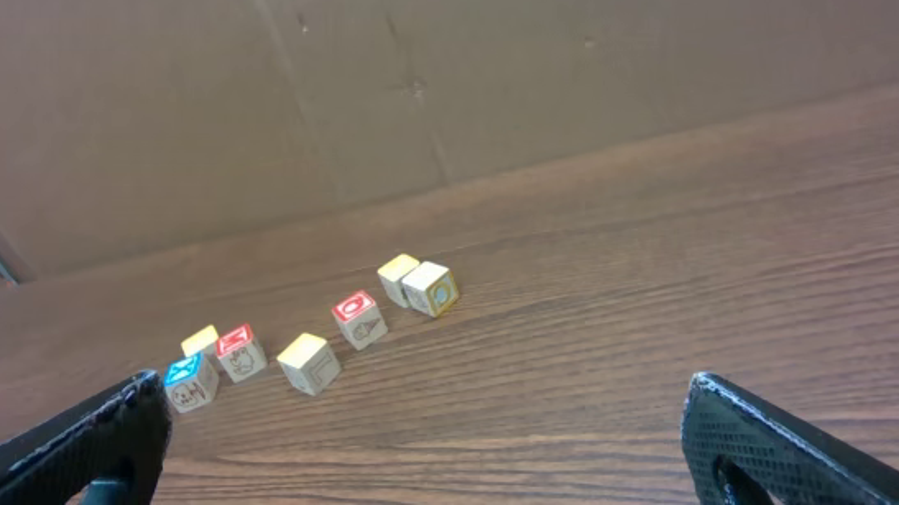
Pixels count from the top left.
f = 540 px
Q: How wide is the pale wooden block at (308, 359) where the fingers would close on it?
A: 4 centimetres.
